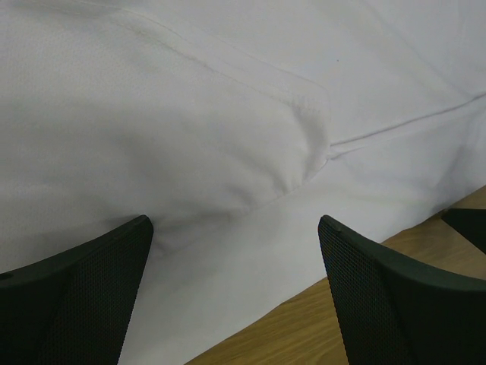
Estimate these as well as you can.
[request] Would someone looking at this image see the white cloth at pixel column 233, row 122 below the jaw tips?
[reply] no
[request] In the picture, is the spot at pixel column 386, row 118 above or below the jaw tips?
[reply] above
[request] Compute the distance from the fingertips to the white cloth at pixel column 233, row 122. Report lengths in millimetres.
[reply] 58 mm
